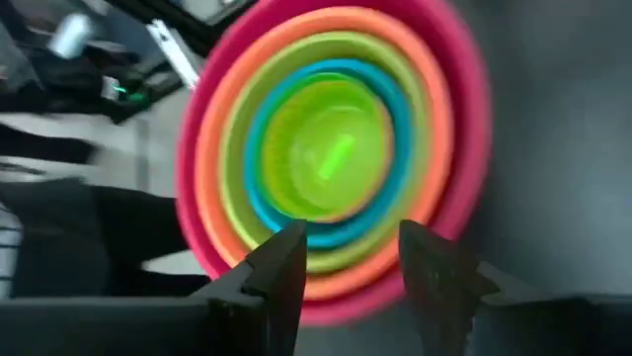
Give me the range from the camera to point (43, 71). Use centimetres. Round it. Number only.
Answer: 45
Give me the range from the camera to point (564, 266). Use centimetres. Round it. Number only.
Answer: 22
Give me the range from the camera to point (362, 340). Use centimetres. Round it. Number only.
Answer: 29
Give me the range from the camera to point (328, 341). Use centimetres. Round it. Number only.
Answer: 31
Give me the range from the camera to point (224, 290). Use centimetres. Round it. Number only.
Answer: 6
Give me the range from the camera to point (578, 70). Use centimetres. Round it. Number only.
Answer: 25
